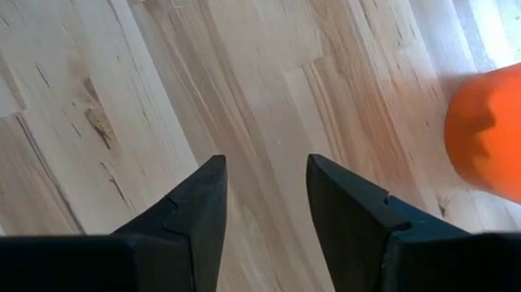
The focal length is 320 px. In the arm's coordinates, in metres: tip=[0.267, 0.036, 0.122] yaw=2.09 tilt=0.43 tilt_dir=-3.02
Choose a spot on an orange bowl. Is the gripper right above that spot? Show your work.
Orange bowl: at (504, 137)
Spot straight below the gripper: (223, 144)
Error right in the image: about 0.197 m
Error up in the image: about 0.007 m
Image right, in the arm's axes = (cos(yaw), sin(yaw)) = (cos(2.09), sin(2.09)) = (-0.496, 0.868)
Image up, in the arm's axes = (-sin(yaw), cos(yaw)) = (-0.868, -0.496)
Move = error right * image right + error up * image up = 0.197 * (-0.496, 0.868) + 0.007 * (-0.868, -0.496) = (-0.104, 0.168) m
Target = tip + move = (0.267, 0.036) + (-0.104, 0.168) = (0.163, 0.204) m
Length of the move = sqrt((-0.104)^2 + 0.168^2) = 0.198 m
Lined up (within 0.02 m)? 0.198 >= 0.02, so no
